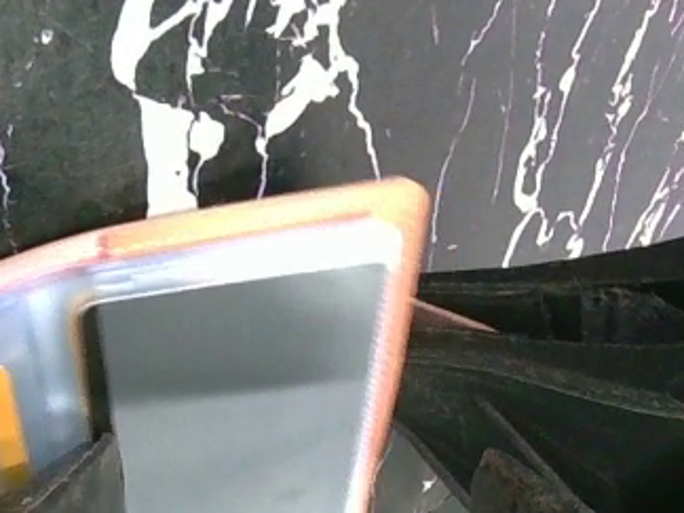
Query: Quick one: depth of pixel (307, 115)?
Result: 16.1 cm
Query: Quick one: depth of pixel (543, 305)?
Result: 18.1 cm
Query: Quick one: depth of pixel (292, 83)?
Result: 15.4 cm
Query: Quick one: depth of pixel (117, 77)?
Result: 12.3 cm
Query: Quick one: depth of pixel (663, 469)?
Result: 15.7 cm
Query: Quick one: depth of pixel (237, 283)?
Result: 13.6 cm
